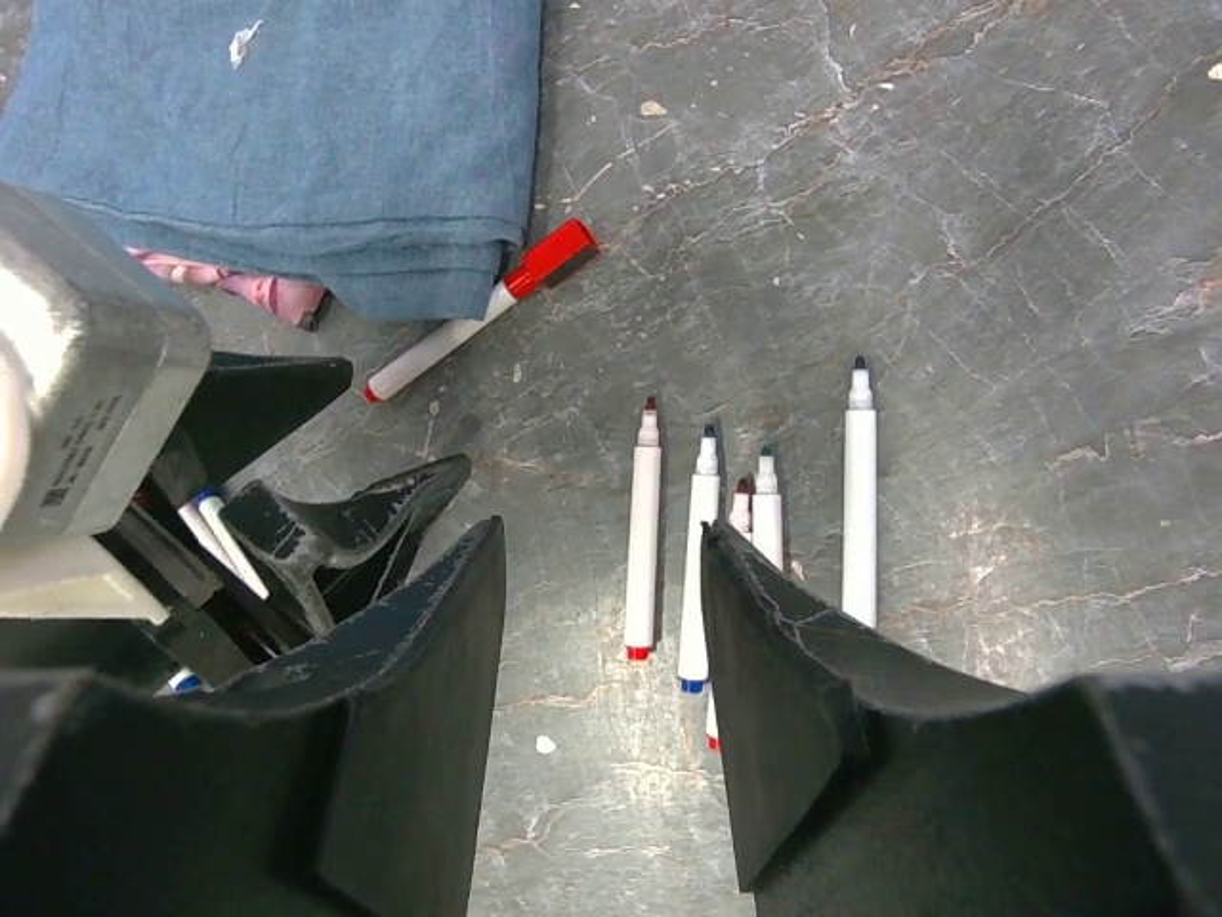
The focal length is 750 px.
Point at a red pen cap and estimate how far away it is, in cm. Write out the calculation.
Position in the image: (569, 247)
Edges: (509, 292), (590, 232)
Size in the image = √((590 − 509)² + (292 − 232)²) = 101 px
Actual size ≈ 3.5 cm
Distance from the camera = focal length × actual size / size in the image = 750 × 3.5 / 101 = 26.0 cm
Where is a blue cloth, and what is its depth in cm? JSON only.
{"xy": [358, 161], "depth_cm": 25.3}
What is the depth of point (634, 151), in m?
0.26
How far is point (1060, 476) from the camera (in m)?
0.21
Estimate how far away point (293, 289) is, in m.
0.29
